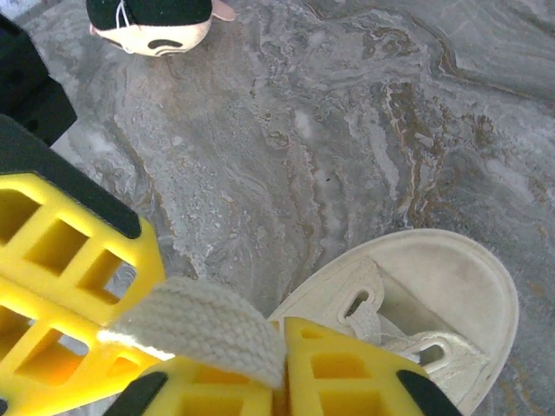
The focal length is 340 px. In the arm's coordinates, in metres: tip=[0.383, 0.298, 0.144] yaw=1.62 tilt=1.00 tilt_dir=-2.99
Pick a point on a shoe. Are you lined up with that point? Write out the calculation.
Shoe: at (451, 286)
Spot straight below the gripper: (282, 336)
Gap right in the image ≈ 0.069 m
Gap up in the image ≈ 0.031 m
Image right, in the arm's axes = (cos(yaw), sin(yaw)) = (cos(1.62), sin(1.62)) = (-0.049, 0.999)
Image up, in the arm's axes = (-sin(yaw), cos(yaw)) = (-0.999, -0.049)
Move = gap right × image right + gap up × image up = 0.069 × (-0.049, 0.999) + 0.031 × (-0.999, -0.049) = (-0.034, 0.067) m
New position = tip + move = (0.383, 0.298) + (-0.034, 0.067) = (0.349, 0.365) m
Length of the move = √((-0.034)² + 0.067²) = 0.075 m
Lined up (within 0.02 m)? 0.075 ≥ 0.02, so no
